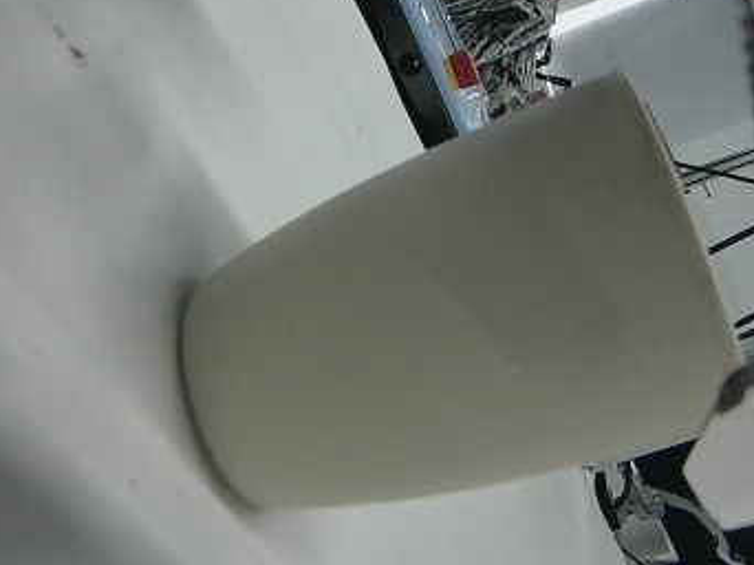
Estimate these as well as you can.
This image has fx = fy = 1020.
The width across the white cup at (497, 314) works out to 0.060 m.
